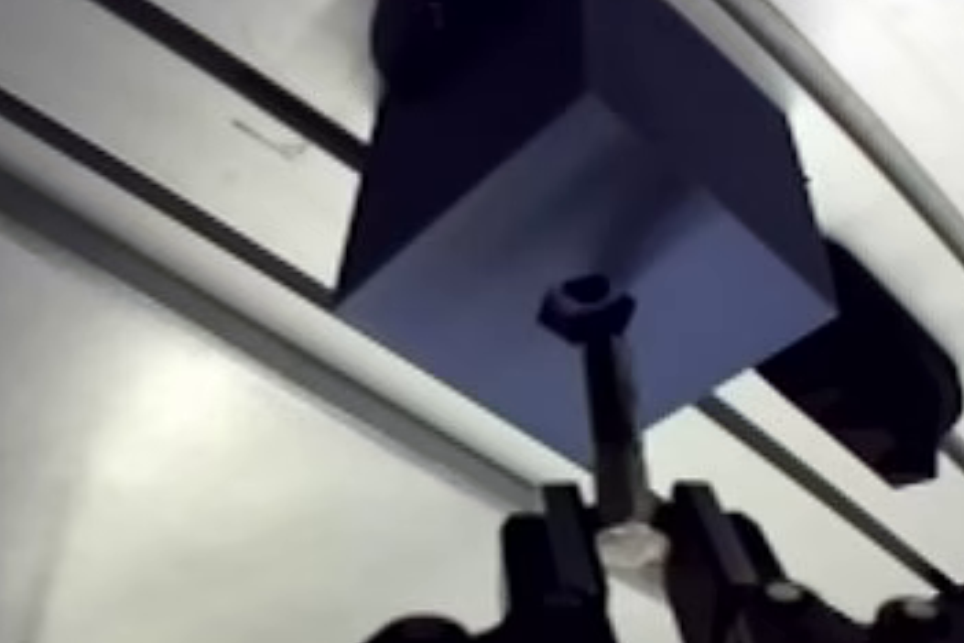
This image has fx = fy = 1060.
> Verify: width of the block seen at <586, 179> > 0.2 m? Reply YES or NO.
NO
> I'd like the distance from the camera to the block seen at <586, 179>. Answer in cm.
I'd say 18.5 cm.
